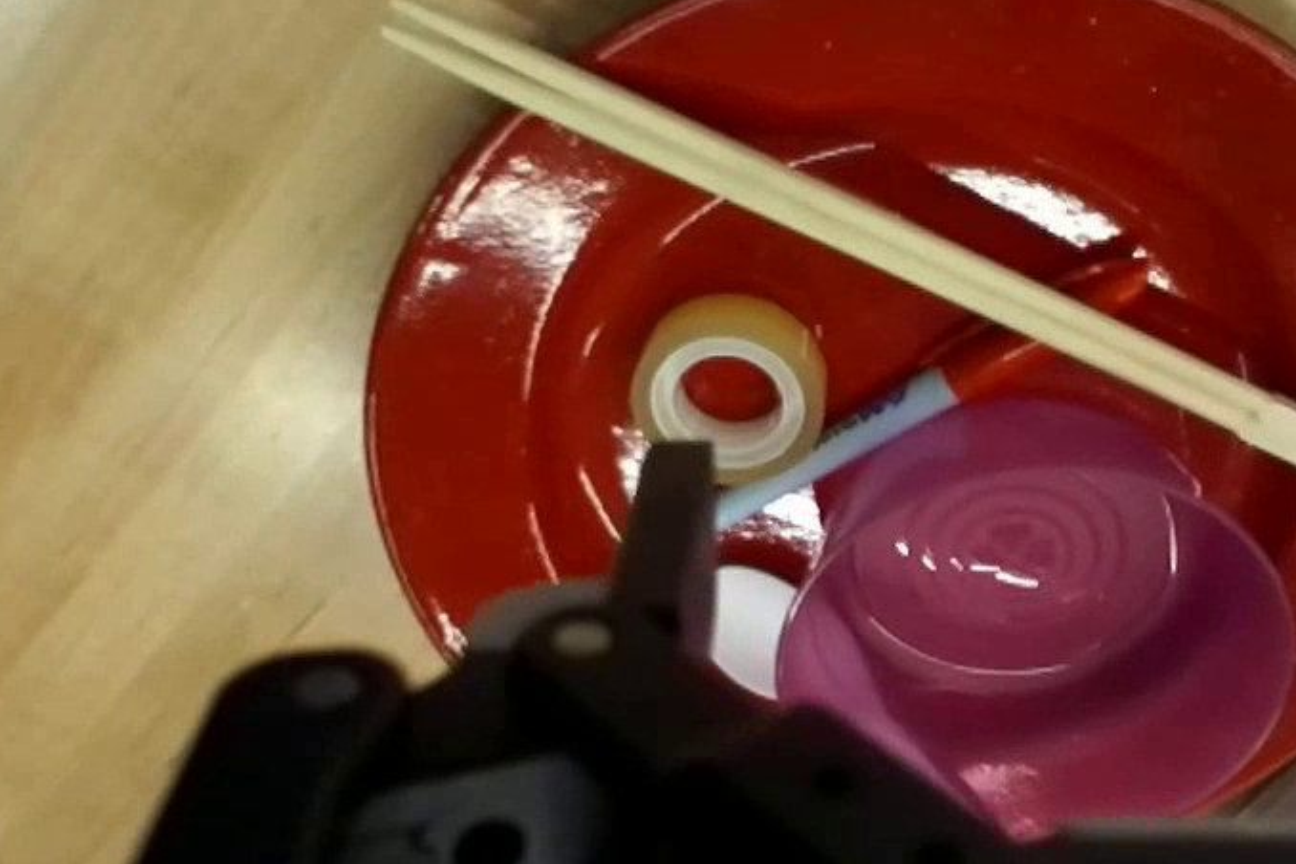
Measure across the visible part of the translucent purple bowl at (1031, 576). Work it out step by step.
Physical span ≈ 11.9 cm
Edges: (838, 492), (1268, 733)
Span in pixels = sqrt((1268 - 838)^2 + (733 - 492)^2) = 493 px
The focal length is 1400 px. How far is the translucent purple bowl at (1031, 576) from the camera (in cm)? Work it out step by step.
Depth = focal length * physical span / span in pixels = 1400 * 11.9 / 493 = 33.8 cm
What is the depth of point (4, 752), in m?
0.400
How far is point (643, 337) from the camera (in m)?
0.332
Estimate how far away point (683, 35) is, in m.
0.280
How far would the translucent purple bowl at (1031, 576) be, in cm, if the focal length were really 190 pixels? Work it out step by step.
Depth = focal length * physical span / span in pixels = 190 * 11.9 / 493 = 4.6 cm
